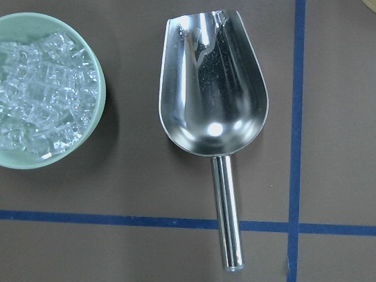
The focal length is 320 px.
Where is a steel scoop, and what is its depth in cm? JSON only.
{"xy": [213, 94], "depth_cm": 29.6}
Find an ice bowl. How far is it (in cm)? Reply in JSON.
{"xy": [102, 87], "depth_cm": 28.0}
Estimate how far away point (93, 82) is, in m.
0.291
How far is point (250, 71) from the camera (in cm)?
29.2
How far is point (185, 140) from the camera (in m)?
0.285
